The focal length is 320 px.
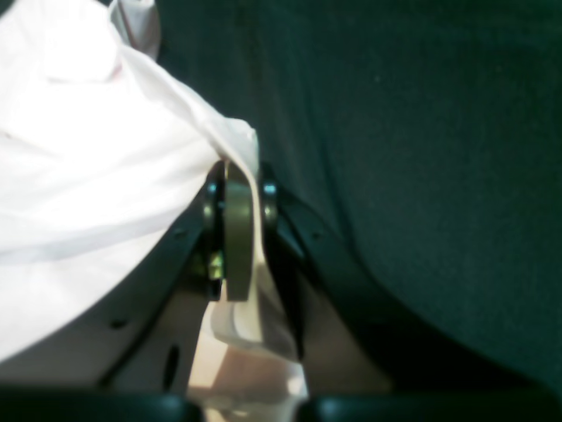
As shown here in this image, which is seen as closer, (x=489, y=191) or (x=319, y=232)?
(x=319, y=232)

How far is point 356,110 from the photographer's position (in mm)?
184

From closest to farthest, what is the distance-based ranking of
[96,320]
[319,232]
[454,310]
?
[96,320] < [319,232] < [454,310]

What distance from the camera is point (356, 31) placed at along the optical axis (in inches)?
7.51

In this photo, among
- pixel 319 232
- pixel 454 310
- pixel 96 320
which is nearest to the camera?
pixel 96 320

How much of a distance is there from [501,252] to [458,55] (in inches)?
4.21

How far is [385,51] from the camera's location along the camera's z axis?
0.616ft

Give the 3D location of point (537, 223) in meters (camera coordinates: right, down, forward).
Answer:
(0.126, 0.006, 0.172)

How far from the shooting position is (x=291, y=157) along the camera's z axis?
0.182 m

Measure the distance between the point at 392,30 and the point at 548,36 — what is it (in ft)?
0.257

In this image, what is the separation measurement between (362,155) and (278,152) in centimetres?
4.6

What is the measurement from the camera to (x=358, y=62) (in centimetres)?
18.8

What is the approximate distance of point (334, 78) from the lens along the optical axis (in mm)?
187

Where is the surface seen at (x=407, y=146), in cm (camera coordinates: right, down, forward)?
(6.7, -3.5, 18.0)

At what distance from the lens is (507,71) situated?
0.181 metres

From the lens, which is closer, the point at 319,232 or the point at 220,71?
the point at 319,232

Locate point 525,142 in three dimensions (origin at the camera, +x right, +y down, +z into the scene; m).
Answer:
(0.124, -0.035, 0.176)

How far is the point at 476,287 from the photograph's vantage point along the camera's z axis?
0.171m

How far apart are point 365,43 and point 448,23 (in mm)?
45

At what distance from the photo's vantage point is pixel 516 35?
183 millimetres

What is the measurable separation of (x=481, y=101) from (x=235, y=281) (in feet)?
0.542

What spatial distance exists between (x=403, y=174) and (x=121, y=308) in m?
0.157

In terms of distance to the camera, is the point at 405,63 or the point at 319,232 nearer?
the point at 319,232
